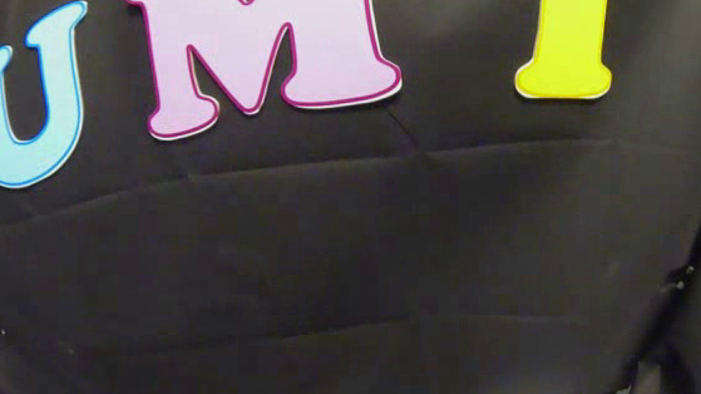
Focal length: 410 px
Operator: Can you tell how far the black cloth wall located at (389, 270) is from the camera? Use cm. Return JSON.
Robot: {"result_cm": 62.7}
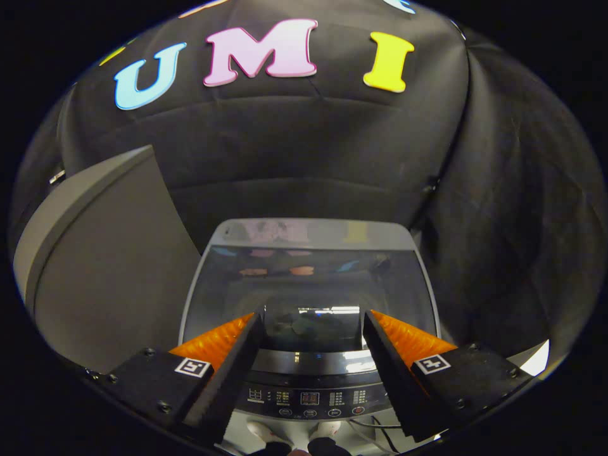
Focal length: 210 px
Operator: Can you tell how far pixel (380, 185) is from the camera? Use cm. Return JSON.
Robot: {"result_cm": 76.5}
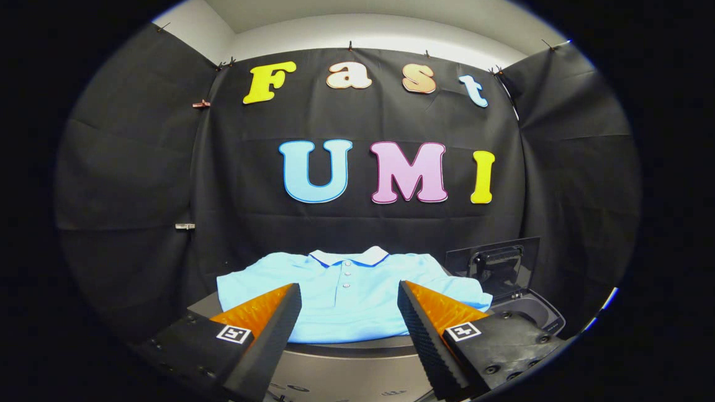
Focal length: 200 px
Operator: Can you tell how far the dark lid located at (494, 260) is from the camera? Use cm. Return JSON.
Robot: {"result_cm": 43.9}
